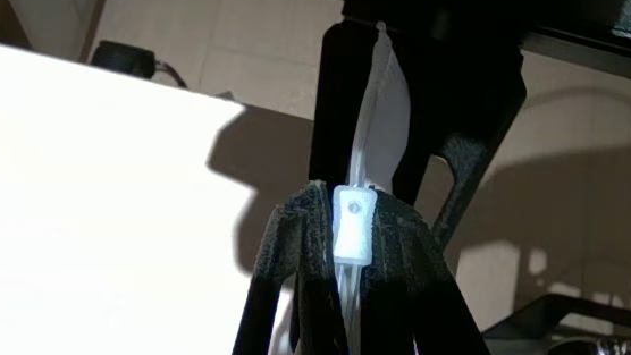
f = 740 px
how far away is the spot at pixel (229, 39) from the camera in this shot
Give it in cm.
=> Roughly 116.1 cm
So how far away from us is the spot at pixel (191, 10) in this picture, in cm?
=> Roughly 116.4 cm
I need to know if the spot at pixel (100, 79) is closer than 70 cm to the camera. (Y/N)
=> Y
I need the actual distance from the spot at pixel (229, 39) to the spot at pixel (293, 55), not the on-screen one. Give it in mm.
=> Roughly 101 mm
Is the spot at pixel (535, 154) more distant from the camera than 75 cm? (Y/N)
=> Y
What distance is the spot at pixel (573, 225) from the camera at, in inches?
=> Roughly 44.0 in
